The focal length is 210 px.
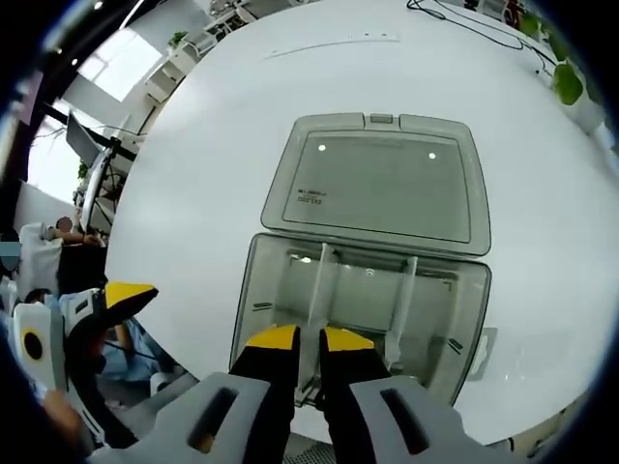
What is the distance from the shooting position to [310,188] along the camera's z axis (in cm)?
15.6

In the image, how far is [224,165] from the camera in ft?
0.789

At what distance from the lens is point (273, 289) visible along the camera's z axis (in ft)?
0.547

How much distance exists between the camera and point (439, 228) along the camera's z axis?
0.382 feet

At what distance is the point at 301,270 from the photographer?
171 millimetres

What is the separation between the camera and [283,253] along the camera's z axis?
6.87 inches

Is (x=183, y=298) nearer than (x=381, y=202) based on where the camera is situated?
No

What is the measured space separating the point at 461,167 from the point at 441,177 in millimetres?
22

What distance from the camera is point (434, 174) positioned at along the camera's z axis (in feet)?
0.424

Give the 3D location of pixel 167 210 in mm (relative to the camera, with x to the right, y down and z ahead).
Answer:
(-232, -43, 272)

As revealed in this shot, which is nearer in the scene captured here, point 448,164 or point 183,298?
point 448,164

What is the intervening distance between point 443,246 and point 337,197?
82 millimetres

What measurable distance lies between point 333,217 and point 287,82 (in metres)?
0.250

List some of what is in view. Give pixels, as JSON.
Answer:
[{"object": "long clear divider", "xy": [317, 280]}]

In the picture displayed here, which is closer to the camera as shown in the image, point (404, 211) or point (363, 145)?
point (404, 211)

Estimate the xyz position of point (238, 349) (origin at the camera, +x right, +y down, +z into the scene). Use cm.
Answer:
(-5.4, 8.5, 12.9)

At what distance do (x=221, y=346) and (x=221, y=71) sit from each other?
0.607 m

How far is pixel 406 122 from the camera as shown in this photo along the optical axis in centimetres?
14.0
